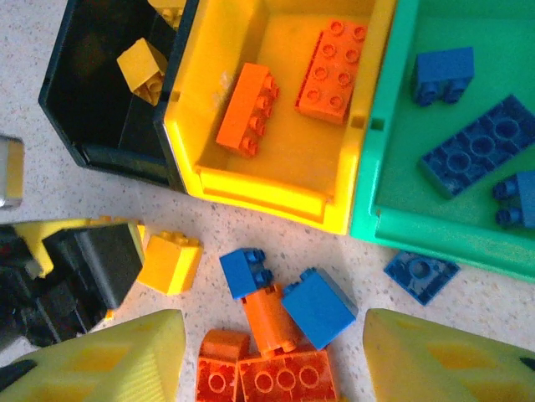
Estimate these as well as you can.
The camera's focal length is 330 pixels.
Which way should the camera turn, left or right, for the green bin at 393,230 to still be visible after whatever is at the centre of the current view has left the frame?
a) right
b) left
a)
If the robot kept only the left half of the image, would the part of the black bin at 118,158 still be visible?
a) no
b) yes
b)
